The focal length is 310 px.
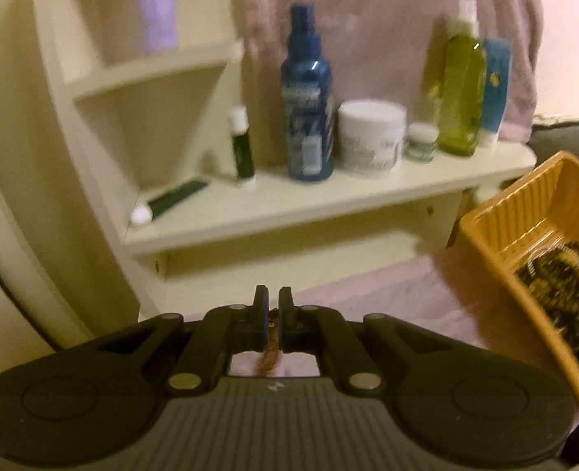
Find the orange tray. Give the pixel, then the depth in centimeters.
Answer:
(502,221), 28.2 centimeters

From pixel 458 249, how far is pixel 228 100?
29.1cm

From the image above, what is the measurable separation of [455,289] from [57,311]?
46.5 cm

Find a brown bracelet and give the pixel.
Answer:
(270,349)

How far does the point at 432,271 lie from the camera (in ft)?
0.975

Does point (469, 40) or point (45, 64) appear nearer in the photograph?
point (45, 64)

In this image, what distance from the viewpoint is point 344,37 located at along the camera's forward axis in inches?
9.20

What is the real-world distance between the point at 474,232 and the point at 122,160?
1.107ft

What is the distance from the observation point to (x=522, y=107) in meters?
0.325

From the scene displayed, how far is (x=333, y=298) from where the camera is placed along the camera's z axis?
0.284 m

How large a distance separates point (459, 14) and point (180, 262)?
1.405 ft

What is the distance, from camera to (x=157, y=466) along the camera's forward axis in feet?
0.117

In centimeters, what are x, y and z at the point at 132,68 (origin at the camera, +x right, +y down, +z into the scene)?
(-9.3, -9.8, 14.7)

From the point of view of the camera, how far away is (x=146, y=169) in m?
0.277

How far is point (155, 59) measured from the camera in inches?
5.84

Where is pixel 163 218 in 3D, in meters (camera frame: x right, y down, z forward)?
(-0.103, -0.013, 0.239)

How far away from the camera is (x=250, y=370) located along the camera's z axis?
22.9cm

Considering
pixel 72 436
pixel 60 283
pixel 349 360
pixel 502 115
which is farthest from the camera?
pixel 60 283

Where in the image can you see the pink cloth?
(387, 308)

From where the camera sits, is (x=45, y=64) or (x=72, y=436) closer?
(x=72, y=436)
